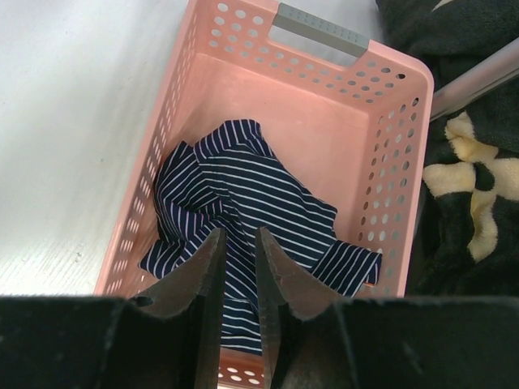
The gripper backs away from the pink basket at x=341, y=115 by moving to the left.
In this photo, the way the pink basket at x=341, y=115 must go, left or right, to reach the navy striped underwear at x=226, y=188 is left.
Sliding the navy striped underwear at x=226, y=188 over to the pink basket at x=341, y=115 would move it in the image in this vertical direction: up.
